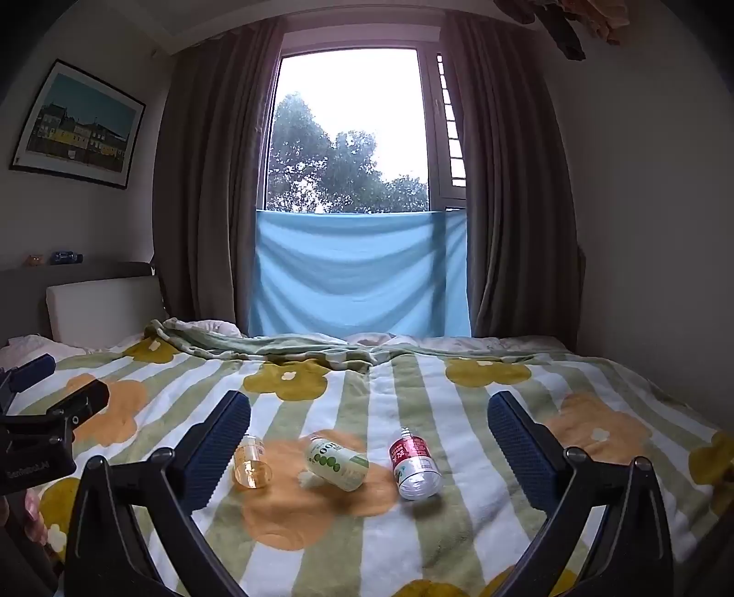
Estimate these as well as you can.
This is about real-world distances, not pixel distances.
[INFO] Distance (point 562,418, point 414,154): 1341 mm
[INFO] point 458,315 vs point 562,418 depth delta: 887 mm
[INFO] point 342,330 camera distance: 1359 mm
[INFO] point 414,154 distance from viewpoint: 1290 mm
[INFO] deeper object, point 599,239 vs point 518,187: point 518,187
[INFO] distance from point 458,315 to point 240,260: 1078 mm
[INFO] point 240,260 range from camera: 1175 mm
